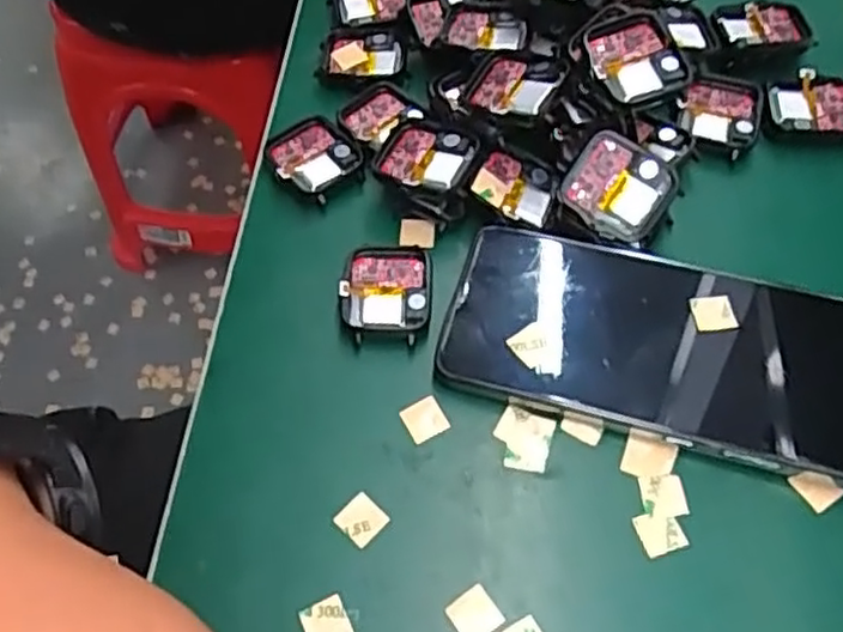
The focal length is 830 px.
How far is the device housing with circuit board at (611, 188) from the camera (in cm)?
35.5
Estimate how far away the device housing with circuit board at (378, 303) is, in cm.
35.5
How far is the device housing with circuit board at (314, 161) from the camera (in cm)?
39.7
